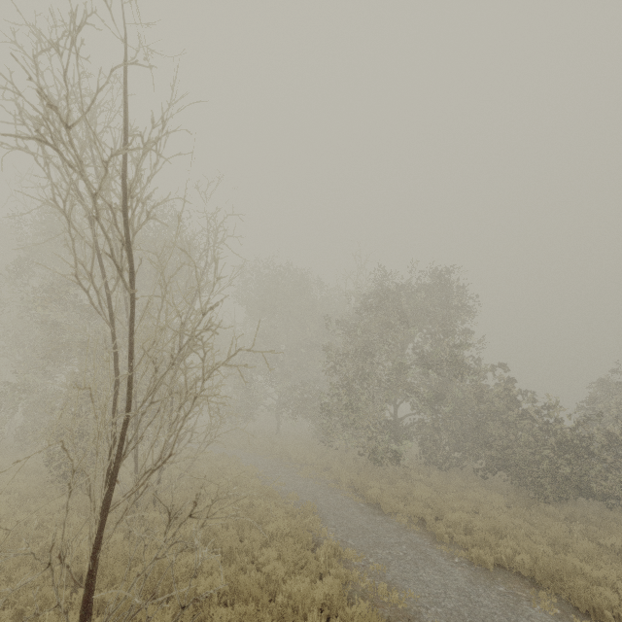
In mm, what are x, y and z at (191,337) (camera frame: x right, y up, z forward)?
(-1850, -415, 4832)

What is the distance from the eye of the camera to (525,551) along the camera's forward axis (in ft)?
29.2

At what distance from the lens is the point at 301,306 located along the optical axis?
27.2 metres

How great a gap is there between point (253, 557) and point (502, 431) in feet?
43.0

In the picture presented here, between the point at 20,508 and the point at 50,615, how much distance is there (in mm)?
6503

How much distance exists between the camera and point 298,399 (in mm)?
25266

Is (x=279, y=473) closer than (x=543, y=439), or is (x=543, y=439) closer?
(x=543, y=439)

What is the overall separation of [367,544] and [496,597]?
336 centimetres

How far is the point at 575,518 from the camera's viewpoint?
11703mm

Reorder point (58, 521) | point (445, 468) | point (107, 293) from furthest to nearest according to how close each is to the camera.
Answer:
point (445, 468)
point (58, 521)
point (107, 293)

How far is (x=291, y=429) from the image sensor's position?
33125 millimetres

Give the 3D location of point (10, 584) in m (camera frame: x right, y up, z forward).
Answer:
(-5.52, -5.02, 5.71)

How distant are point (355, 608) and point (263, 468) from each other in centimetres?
1264

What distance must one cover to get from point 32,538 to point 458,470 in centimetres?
1964

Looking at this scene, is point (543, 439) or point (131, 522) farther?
point (543, 439)

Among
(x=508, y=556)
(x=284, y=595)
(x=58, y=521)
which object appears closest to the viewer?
(x=284, y=595)

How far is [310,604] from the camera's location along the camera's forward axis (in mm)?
5949

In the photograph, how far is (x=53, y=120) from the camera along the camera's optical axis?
6.23m

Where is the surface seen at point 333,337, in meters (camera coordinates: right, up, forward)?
(2.11, -2.47, 28.75)

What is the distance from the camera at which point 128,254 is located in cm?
424

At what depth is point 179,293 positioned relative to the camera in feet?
58.2

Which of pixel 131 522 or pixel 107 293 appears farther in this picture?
pixel 131 522

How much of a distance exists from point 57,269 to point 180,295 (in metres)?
5.64
